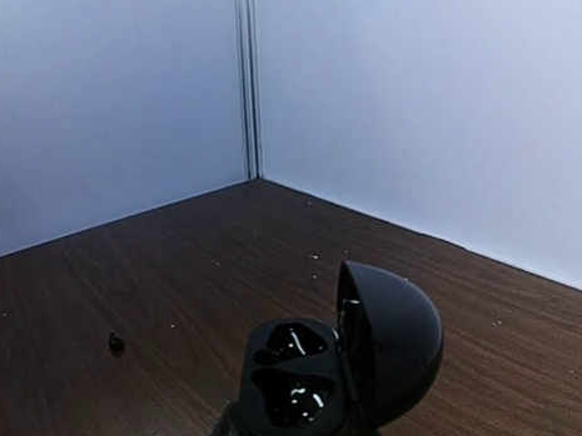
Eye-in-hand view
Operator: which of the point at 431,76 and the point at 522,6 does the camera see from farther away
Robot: As for the point at 431,76 and the point at 522,6, the farther away is the point at 431,76.
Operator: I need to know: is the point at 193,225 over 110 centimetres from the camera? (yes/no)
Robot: No
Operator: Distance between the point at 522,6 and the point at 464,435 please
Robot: Measured point to point, the point at 522,6 and the point at 464,435 are 52.3 centimetres apart.
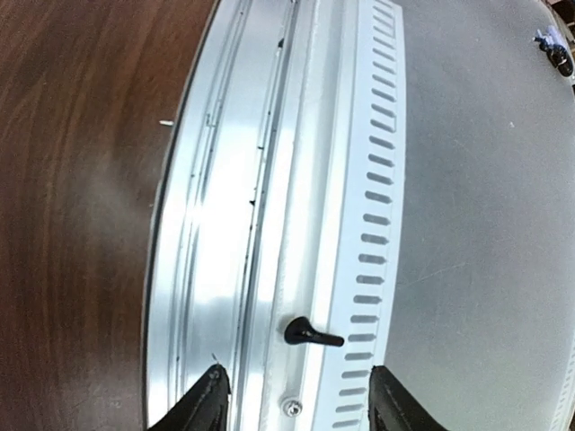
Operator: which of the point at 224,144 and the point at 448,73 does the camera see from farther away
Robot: As for the point at 224,144 and the point at 448,73, the farther away is the point at 448,73.
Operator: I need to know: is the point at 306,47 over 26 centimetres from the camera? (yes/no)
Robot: No
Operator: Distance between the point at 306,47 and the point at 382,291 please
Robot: Measured point to point, the point at 306,47 and the point at 382,291 are 14.8 centimetres apart.
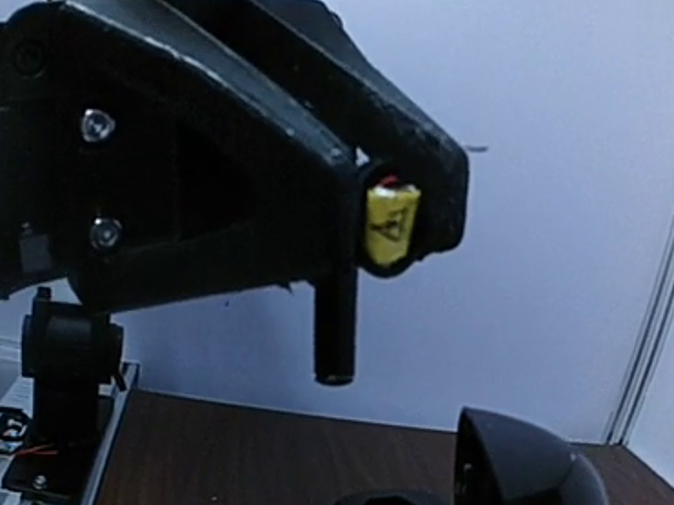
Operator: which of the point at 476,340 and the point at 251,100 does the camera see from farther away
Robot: As for the point at 476,340 and the point at 251,100, the farther away is the point at 476,340.
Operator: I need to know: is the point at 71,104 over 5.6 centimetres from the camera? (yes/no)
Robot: Yes
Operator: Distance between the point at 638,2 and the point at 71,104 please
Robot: Measured point to point, the point at 638,2 and the point at 71,104 are 86.2 centimetres apart.
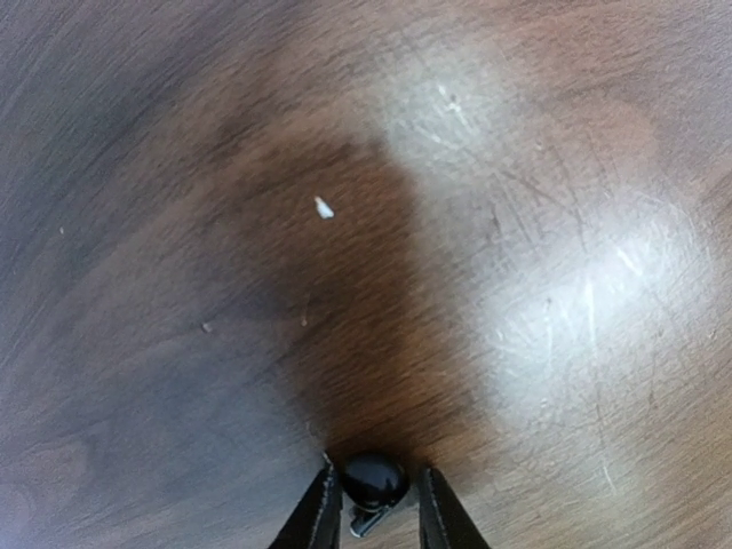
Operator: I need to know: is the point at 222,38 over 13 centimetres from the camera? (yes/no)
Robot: No
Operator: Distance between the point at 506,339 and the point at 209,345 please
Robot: Measured point to point, the point at 506,339 and the point at 209,345 are 6.8 centimetres apart.
